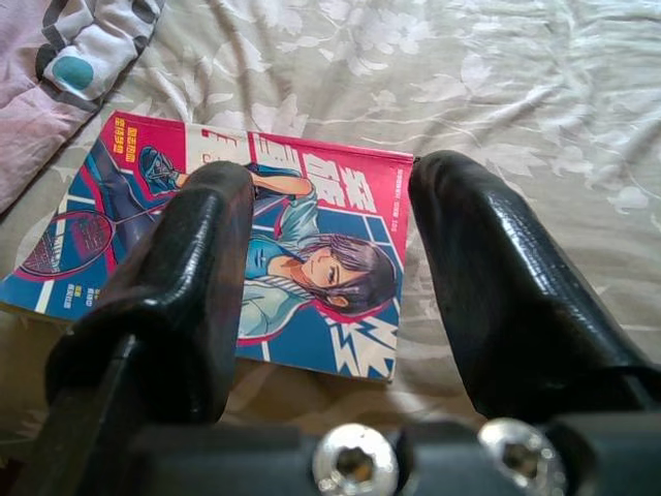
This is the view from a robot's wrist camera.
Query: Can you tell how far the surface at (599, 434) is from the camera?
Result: That's 2.0 in.
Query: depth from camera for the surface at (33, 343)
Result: Around 9.2 in.
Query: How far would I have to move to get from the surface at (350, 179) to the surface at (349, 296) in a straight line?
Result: Around 3.3 in, point to point.
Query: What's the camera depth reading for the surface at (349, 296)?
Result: Roughly 9.0 in.
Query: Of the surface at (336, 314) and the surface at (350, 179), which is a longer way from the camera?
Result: The surface at (350, 179) is the more distant one.
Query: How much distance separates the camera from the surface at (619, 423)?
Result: The surface at (619, 423) sits about 2.1 in away.
